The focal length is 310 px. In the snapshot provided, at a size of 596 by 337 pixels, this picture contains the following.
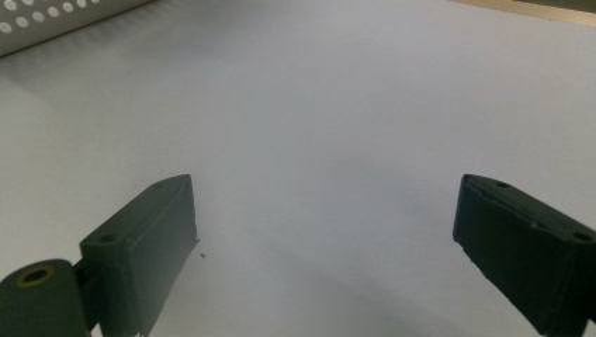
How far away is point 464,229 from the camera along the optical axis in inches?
3.56

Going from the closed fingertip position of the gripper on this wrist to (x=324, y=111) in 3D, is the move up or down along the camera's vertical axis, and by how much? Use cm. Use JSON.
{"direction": "up", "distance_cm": 4.7}

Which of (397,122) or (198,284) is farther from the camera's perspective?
(397,122)

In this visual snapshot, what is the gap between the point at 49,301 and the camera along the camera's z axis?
5.1 centimetres

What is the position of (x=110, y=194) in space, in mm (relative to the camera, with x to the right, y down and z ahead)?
(-111, 16, 180)

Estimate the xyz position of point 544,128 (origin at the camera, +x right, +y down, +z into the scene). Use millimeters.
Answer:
(163, -26, 200)

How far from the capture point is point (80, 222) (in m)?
0.168

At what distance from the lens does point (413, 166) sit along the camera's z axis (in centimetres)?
18.3

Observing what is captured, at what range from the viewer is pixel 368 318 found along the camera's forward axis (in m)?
0.129

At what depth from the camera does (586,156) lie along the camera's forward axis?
0.596 ft

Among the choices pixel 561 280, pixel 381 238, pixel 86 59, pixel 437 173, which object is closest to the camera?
pixel 561 280

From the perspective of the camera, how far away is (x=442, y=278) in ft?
0.453

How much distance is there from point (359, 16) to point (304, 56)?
103 millimetres

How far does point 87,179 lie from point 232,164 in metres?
0.090

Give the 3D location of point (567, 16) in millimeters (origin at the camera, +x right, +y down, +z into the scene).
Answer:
(283, -160, 320)

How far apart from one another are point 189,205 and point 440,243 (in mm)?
121

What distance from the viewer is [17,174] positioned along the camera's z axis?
193 mm

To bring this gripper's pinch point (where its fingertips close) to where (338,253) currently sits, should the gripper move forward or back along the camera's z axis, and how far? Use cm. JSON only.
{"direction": "forward", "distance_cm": 3.7}

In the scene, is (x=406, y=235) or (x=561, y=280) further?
(x=406, y=235)

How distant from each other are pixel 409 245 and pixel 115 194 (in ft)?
0.546

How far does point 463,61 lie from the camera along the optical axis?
258 millimetres

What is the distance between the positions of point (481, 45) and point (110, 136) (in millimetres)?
316

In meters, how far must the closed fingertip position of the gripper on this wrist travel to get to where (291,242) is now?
0.053

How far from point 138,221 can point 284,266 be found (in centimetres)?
9.0

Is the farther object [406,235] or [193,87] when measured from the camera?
[193,87]

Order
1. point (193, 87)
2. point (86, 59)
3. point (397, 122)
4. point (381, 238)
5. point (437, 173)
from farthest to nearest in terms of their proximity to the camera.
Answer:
point (86, 59) → point (193, 87) → point (397, 122) → point (437, 173) → point (381, 238)

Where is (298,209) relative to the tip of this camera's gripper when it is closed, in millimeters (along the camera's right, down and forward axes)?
(-8, 16, 54)
